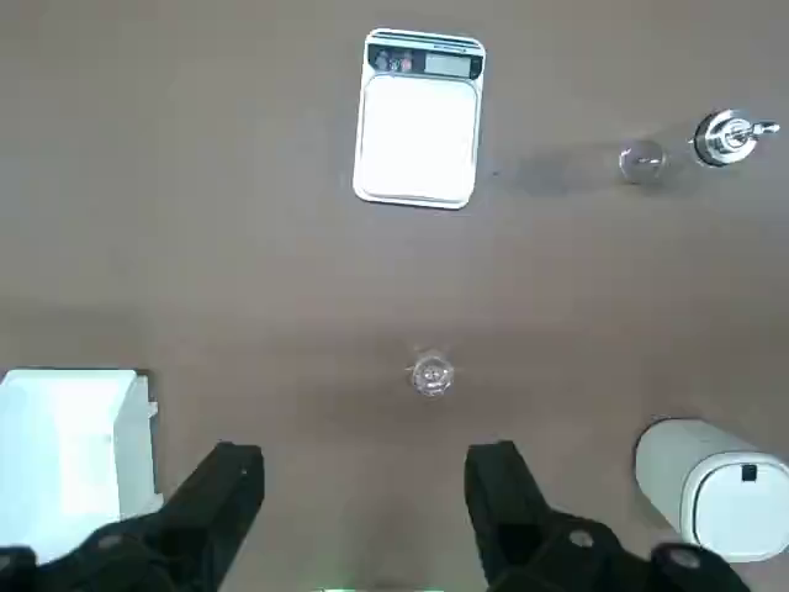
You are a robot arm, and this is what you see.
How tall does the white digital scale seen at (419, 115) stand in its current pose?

It's 3.4 centimetres tall.

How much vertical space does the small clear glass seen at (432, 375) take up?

It stands 2.9 centimetres high.

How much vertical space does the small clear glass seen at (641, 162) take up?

I'd say 2.4 centimetres.

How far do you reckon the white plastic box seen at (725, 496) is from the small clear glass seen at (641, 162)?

Somewhere around 40.7 centimetres.

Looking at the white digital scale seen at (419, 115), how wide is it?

I'd put it at 14.4 centimetres.

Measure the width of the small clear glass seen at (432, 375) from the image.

Approximately 5.5 centimetres.

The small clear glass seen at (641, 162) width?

I'd say 5.7 centimetres.

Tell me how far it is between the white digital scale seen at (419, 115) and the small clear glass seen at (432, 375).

Roughly 32.7 centimetres.

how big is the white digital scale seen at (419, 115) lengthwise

20.5 centimetres end to end.

